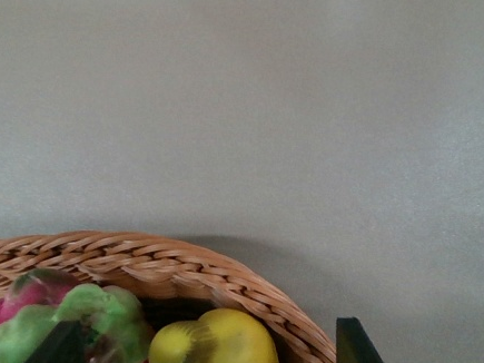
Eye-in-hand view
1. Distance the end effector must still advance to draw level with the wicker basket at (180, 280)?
39 mm
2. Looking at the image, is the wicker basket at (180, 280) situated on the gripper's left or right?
Left
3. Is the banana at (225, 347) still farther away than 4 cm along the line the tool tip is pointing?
No
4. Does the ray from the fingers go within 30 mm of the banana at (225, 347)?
Yes
